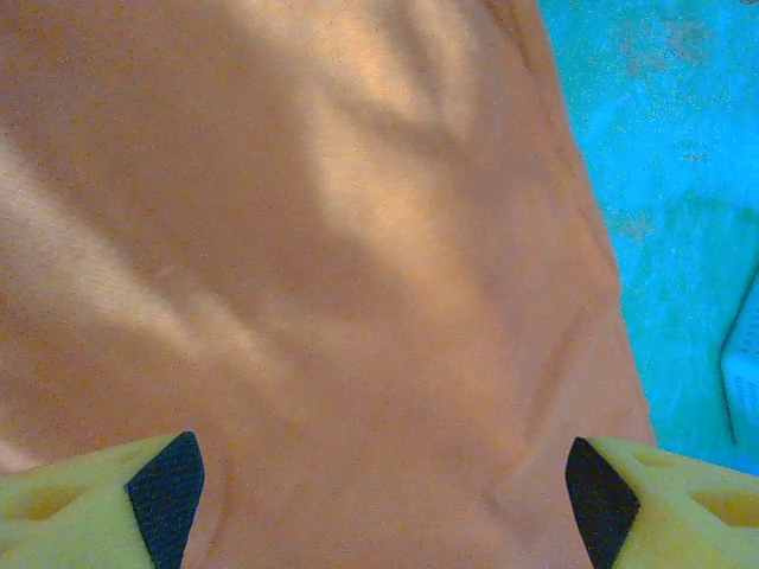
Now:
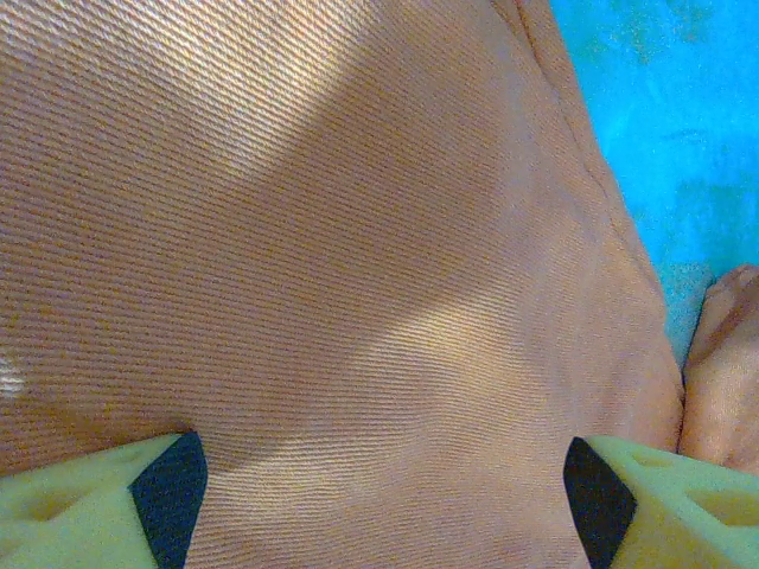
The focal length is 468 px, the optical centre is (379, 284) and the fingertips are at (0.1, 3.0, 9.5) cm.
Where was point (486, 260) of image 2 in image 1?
[451, 197]
